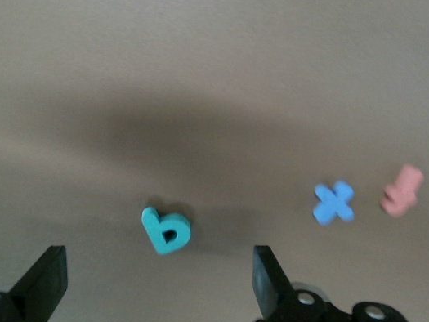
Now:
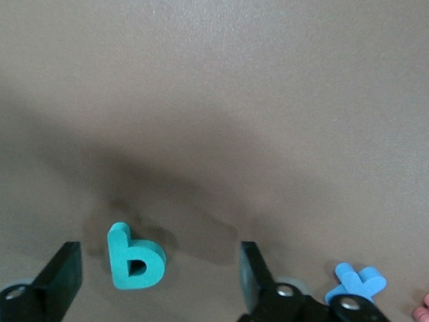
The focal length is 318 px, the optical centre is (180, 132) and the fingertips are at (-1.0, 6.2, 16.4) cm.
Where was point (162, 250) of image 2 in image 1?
[185, 218]
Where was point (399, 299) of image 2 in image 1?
[366, 197]
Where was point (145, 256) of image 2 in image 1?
[173, 226]
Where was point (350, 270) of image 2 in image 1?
[325, 188]
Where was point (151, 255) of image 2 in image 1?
[178, 224]
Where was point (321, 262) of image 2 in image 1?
[304, 190]
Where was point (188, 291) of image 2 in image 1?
[212, 241]
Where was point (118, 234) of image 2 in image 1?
[148, 216]
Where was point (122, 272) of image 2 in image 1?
[159, 242]
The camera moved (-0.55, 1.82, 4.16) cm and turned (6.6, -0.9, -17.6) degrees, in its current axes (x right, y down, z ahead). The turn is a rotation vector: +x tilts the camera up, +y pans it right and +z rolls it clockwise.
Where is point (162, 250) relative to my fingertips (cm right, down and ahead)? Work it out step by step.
In image 1: (185, 218)
Lens distortion: small
With the camera's turn undone = (185, 218) rotated by (-6.6, 0.9, 17.6) degrees = (157, 256)
Parallax in y = 256 - 250 = 6 px, too small to triangulate
Estimated depth ≈ 15.7 cm
Right of the camera = (x - centre x) * depth / focal length = (162 - 180) * 15.7 / 318 = -0.9 cm
Down from the camera = (y - centre y) * depth / focal length = (250 - 132) * 15.7 / 318 = 5.8 cm
Offset = (right, down, depth) - fingertips = (-0.9, 5.8, 15.7) - (-1.0, 6.2, 16.4) = (0.1, -0.4, -0.7) cm
If I closed now, would that point be between the fingertips? yes
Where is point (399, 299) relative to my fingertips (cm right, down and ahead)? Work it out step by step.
In image 1: (366, 197)
Lens distortion: small
With the camera's turn undone = (366, 197) rotated by (-6.6, 0.9, 17.6) degrees = (345, 294)
Parallax in x = 345 - 399 = -54 px
Pixels from centre = 345 - 180 = 165 px
Depth = (focal length * move right - pixels from centre * move ahead) / parallax = (318 * (-0.55) - 165 * 4.16) / (-54) = (-174.9 - 686.4) / (-54) = -861.3 / (-54) = 15.9 cm
Right of the camera ≈ 11.1 cm
Down from the camera ≈ 8.4 cm
Offset = (right, down, depth) - fingertips = (11.1, 8.4, 15.9) - (-1.0, 6.2, 16.4) = (12.1, 2.2, -0.5) cm
If I closed now, would that point be between the fingertips? no
